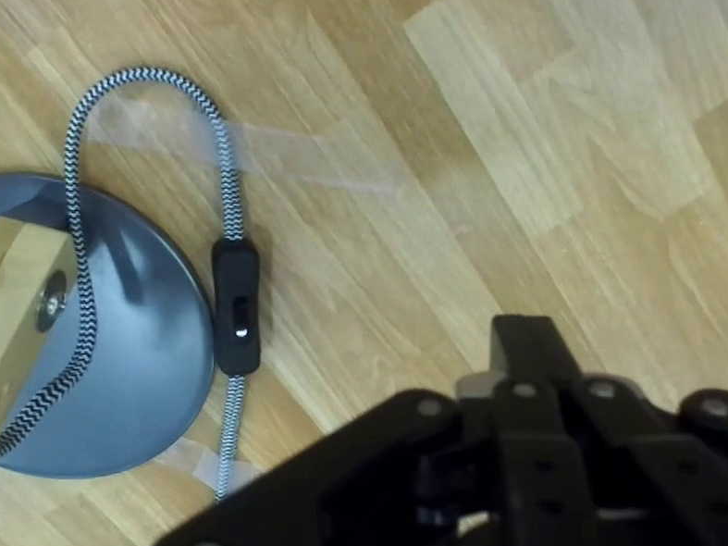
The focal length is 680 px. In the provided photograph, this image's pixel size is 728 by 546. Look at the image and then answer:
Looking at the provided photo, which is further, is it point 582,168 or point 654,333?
point 654,333

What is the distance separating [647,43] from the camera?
263 millimetres

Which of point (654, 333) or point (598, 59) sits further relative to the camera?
point (654, 333)

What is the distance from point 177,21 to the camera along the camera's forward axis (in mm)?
264

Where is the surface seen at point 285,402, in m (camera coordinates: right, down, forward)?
(-0.037, 0.061, 0.323)

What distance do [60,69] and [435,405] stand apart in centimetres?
22.5

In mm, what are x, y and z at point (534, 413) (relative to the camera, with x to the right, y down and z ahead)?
(30, 25, 118)

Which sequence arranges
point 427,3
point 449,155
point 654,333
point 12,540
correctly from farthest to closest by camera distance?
point 12,540, point 654,333, point 449,155, point 427,3

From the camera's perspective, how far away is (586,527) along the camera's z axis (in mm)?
82

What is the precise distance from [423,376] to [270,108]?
0.452 feet

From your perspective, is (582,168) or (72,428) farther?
(72,428)

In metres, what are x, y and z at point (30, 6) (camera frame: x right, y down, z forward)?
(-0.124, -0.099, 0.264)

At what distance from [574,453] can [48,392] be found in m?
0.270

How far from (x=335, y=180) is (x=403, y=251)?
4.2 cm

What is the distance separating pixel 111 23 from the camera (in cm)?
26.5

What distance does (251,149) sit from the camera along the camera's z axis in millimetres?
281

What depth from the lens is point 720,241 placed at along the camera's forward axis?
0.291 metres

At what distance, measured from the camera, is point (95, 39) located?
0.267 m

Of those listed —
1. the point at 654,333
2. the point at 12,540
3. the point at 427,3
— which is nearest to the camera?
the point at 427,3

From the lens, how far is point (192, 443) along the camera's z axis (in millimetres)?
332

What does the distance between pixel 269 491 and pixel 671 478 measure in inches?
2.23

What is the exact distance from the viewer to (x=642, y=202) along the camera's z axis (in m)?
0.285

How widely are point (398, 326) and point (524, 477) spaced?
0.215 m
